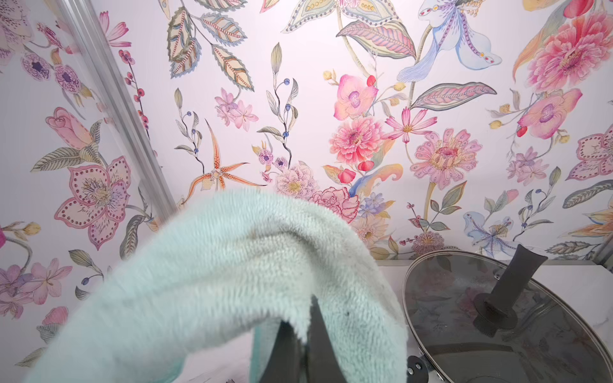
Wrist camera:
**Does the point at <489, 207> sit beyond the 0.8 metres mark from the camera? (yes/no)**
no

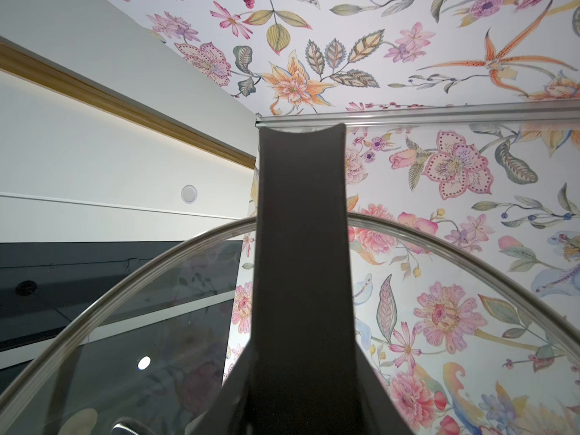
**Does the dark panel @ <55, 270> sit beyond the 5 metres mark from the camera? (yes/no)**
no

